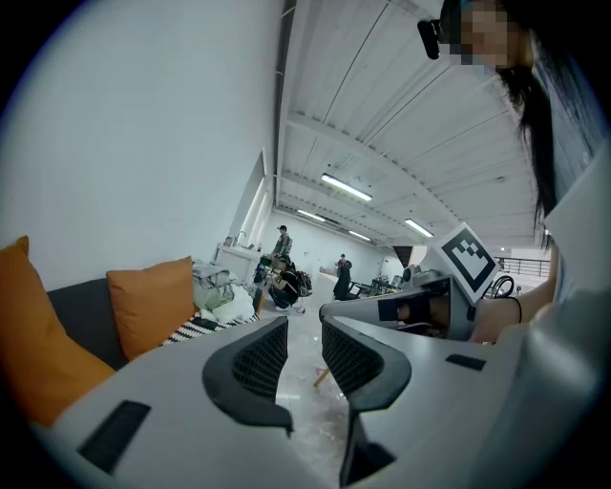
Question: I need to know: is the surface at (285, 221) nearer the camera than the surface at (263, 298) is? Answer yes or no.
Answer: No.

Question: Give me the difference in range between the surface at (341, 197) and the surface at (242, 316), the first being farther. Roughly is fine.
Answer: Around 2.9 m.

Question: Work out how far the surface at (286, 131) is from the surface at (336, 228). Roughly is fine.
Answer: Around 3.6 m.

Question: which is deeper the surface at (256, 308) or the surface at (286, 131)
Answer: The surface at (286, 131).

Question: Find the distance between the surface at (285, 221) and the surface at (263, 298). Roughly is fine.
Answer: Around 3.9 m.

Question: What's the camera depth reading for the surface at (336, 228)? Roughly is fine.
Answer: Around 5.1 m.

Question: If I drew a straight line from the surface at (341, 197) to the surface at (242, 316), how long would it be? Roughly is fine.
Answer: Around 3.8 m.

